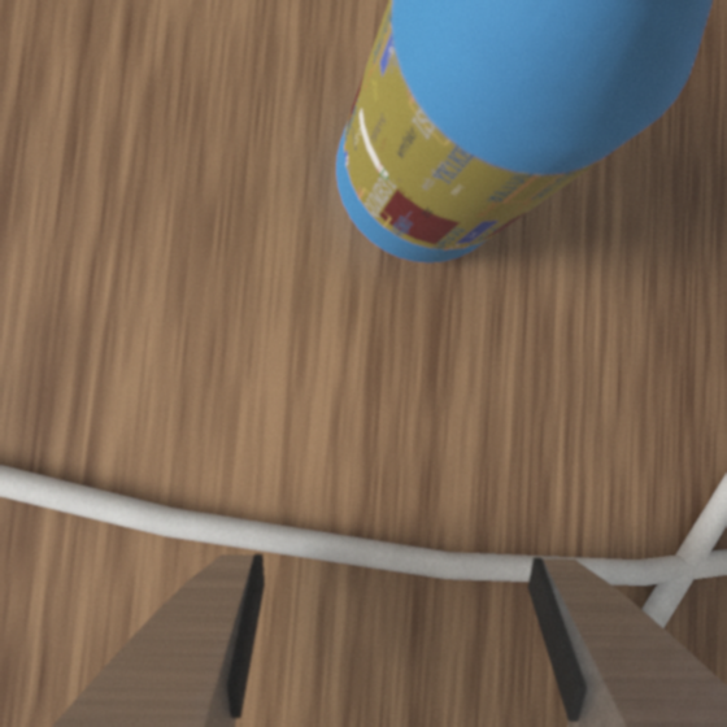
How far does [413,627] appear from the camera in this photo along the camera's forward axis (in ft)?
0.549

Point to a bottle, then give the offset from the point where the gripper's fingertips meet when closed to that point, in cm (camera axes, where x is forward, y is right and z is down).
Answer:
[500,109], offset (-4.9, 1.3, -8.5)

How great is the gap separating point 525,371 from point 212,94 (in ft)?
0.375

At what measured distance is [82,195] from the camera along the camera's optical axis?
0.525 feet

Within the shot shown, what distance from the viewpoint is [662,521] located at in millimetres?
183

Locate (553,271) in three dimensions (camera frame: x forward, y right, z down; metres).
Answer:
(0.182, 0.055, -0.027)

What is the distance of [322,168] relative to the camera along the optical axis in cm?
17.2

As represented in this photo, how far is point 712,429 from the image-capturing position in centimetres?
18.8

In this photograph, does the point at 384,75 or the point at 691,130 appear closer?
the point at 384,75

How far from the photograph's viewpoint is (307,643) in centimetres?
16.2

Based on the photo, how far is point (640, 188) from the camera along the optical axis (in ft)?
0.622

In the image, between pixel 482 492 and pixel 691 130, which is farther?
pixel 691 130

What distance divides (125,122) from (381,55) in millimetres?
81

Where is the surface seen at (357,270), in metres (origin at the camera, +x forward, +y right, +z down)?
(0.172, -0.002, -0.025)

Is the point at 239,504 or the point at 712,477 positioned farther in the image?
the point at 712,477

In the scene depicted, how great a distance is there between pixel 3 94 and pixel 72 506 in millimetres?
104

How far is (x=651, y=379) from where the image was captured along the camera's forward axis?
0.186m

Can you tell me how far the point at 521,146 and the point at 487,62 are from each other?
1.5 cm
